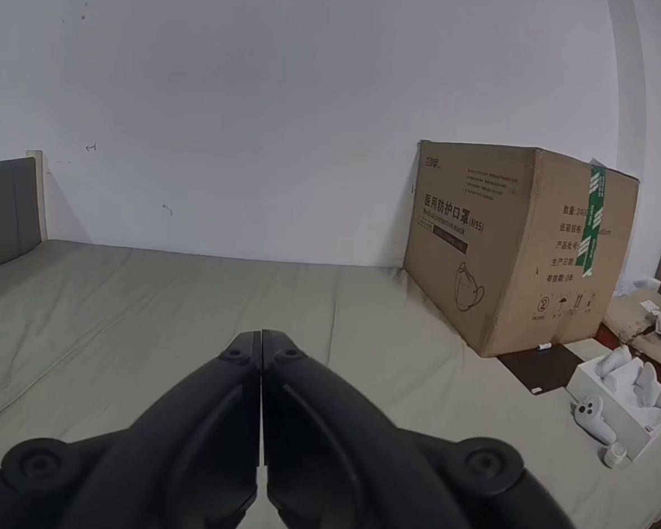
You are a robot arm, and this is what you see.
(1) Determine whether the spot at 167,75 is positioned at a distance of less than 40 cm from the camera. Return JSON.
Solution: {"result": false}
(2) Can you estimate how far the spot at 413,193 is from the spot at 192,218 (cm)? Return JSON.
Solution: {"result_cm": 84.3}
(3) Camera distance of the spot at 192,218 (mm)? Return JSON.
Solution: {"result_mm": 1077}
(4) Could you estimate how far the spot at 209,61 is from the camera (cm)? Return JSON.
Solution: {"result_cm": 88.1}
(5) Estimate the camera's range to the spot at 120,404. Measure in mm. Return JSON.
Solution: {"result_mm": 427}
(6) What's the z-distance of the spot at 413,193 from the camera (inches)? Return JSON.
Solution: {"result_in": 47.1}
